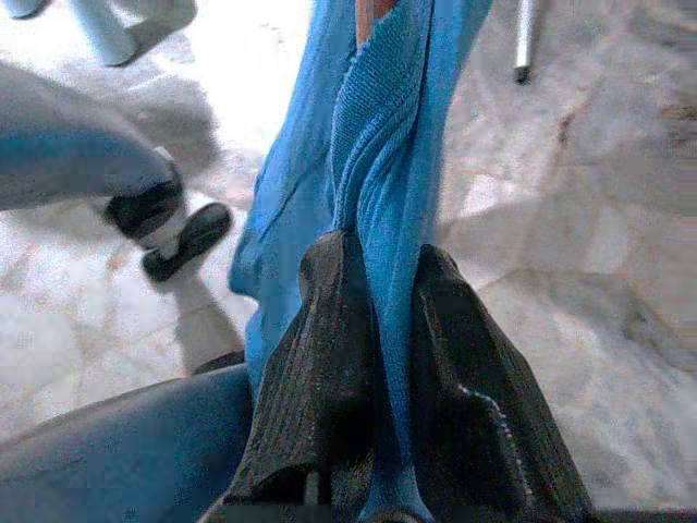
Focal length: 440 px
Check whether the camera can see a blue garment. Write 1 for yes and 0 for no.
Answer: 1
